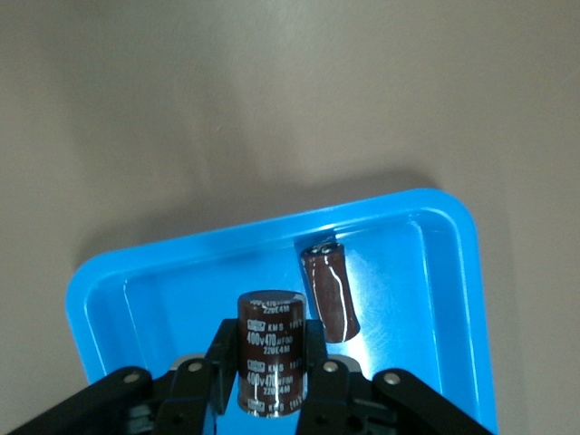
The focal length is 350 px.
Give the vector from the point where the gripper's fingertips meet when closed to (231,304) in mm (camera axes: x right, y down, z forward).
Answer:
(-33, -3, 86)

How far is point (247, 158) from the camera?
0.775 ft

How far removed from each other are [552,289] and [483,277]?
0.06m

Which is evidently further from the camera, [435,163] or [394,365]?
[394,365]

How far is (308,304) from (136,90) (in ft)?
0.61

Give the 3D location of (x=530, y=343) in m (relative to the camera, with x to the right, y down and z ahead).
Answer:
(0.185, 0.095, 0.270)

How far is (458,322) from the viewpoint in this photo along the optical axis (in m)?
0.24

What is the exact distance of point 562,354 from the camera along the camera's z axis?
0.896ft

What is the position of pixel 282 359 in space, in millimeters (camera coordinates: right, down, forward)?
(-4, 56, 141)

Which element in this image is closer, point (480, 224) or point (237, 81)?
point (237, 81)

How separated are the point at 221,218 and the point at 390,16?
6.84 inches

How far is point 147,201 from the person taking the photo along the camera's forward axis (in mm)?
237

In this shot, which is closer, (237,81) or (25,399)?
(237,81)

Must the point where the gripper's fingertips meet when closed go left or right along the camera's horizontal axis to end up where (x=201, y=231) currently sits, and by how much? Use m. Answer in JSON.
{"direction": "left", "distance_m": 0.053}

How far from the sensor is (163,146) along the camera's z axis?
232mm

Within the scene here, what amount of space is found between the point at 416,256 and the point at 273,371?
15.1 centimetres

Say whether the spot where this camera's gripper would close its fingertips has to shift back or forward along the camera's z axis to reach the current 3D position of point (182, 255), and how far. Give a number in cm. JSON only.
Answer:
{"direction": "forward", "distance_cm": 4.8}

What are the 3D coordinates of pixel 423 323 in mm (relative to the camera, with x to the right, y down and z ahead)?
(97, 76, 261)

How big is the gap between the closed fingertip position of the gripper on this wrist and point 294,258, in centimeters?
9.1

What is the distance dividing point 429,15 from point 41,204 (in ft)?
0.94

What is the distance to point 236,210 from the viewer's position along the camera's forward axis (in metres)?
0.24

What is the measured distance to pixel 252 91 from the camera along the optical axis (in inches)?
9.04

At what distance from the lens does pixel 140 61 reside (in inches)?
8.77

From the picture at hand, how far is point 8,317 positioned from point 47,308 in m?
0.03

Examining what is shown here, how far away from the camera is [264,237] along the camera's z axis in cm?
21.3
